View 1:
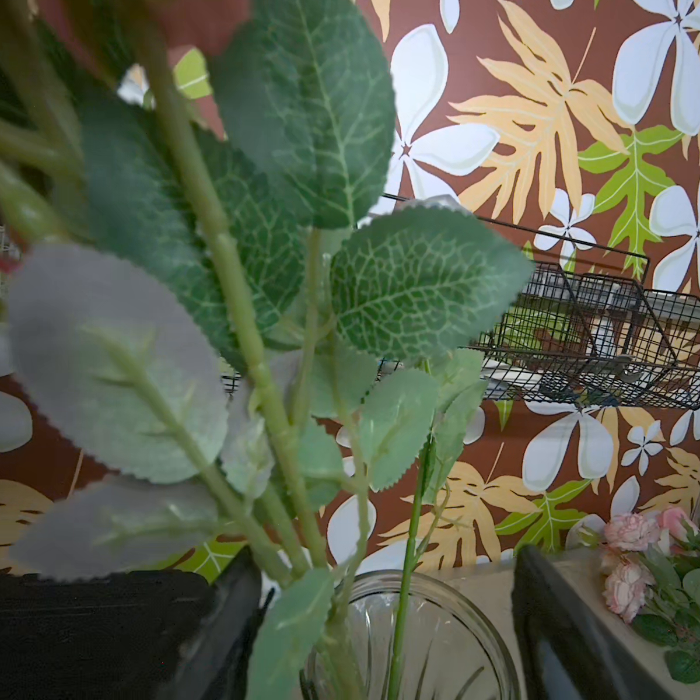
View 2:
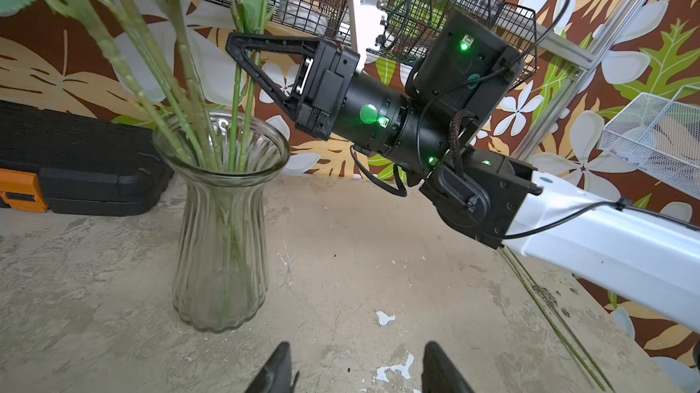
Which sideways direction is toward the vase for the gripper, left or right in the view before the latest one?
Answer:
Right
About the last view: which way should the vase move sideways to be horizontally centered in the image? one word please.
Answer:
Right
